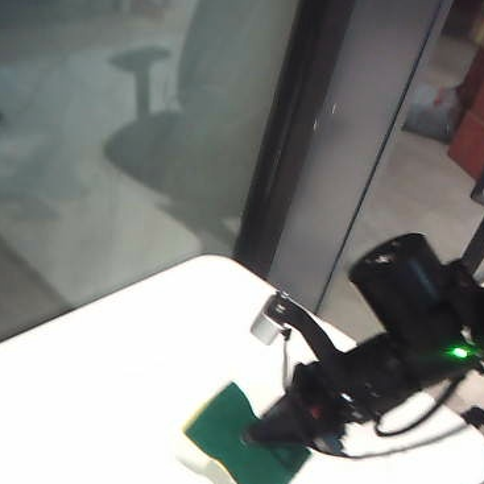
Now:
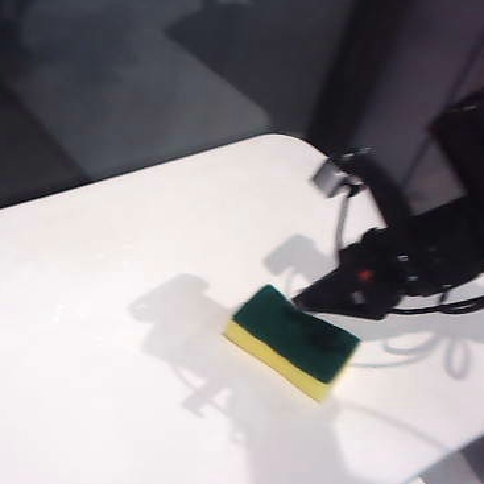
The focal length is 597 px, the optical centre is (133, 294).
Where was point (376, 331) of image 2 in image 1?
hidden
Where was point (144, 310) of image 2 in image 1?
[105, 441]
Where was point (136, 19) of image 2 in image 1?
[78, 180]
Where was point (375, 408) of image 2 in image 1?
out of view
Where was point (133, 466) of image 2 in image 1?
out of view
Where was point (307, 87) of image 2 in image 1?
[235, 206]
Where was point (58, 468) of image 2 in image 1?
out of view
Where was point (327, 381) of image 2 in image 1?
out of view
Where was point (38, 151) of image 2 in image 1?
out of view
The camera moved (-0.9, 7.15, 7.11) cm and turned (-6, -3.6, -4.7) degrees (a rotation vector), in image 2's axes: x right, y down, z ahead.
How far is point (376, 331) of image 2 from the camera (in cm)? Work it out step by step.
In image 1: hidden, so can't triangulate
Depth: about 59.0 cm
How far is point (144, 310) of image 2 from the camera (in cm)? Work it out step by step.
In image 1: (105, 441)
Lens distortion: small
With the camera's turn undone = (105, 441) rotated by (6, 3.6, 4.7) degrees = (134, 375)
Disparity in y = 375 - 310 = 65 px
Pixels from centre = 375 - 294 = 81 px
Depth = (focal length * move down - pixels from centre * move ahead) / disparity = (597 * 7.15 - 81 * 7.11) / 65 = (4268.55 - 575.91) / 65 = 3692.64 / 65 = 56.8 cm
